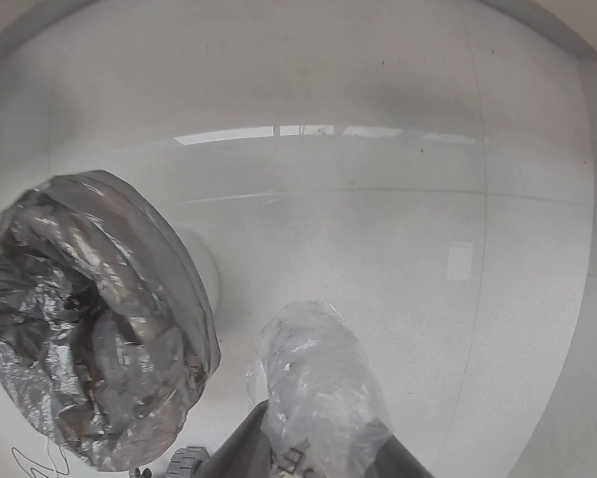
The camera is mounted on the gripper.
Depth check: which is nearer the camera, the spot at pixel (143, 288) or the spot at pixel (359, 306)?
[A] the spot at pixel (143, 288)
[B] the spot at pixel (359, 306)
[A] the spot at pixel (143, 288)

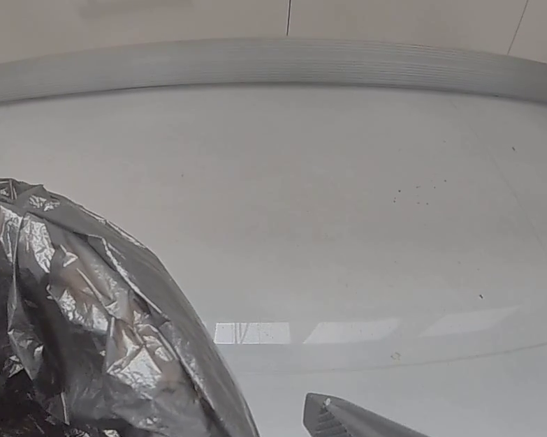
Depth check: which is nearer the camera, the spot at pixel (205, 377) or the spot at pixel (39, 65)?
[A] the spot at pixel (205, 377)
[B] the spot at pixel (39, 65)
[A] the spot at pixel (205, 377)

